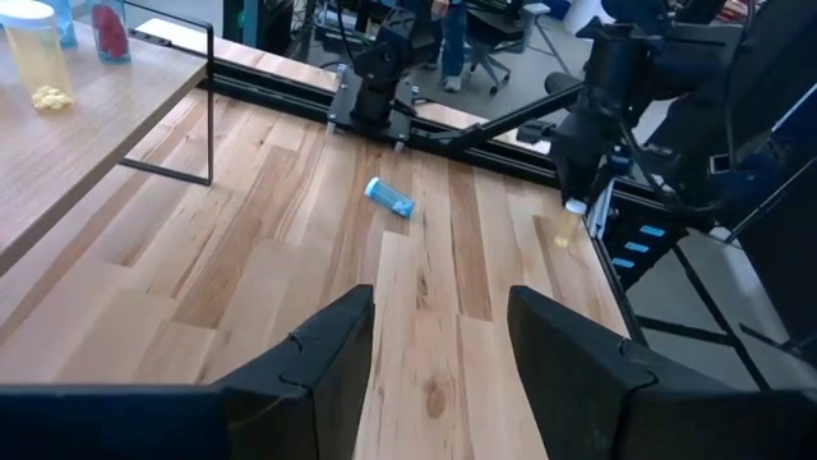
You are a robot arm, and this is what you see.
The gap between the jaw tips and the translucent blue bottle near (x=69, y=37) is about 395 mm.
